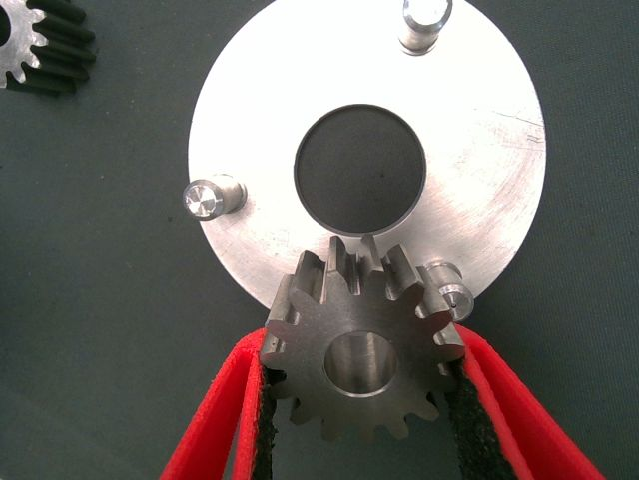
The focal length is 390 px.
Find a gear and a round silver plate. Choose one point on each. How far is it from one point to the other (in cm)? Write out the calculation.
Gear: at (366, 349), depth ≈ 9.1 cm
Round silver plate: at (307, 59), depth ≈ 13.9 cm
Offset across the image ≈ 9.3 cm
Depth offset = 13.9 − 9.1 = 4.8 cm
Total distance = √(offset across the image² + depth offset²) = √(9.3² + 4.8²) = 10.5 cm
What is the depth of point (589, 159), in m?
0.143
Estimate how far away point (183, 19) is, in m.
0.147
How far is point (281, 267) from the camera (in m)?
0.159
